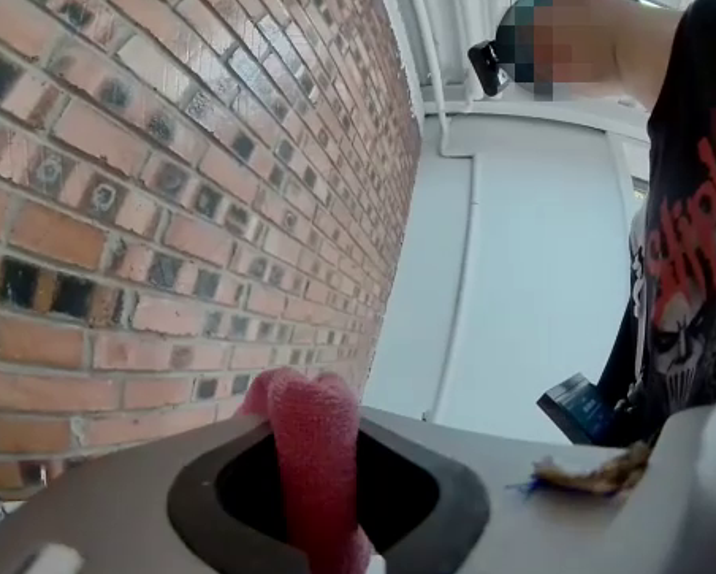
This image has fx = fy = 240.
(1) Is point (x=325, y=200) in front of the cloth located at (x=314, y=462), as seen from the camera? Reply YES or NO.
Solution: NO.
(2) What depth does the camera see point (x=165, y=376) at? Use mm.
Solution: Somewhere near 293 mm.
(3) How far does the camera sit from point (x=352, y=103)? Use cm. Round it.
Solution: I'd say 63 cm.
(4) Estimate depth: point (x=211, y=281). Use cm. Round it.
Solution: 35 cm from the camera.
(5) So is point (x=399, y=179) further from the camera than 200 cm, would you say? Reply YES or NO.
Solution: NO.
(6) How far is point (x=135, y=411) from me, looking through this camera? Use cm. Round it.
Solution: The camera is 25 cm from point (x=135, y=411).
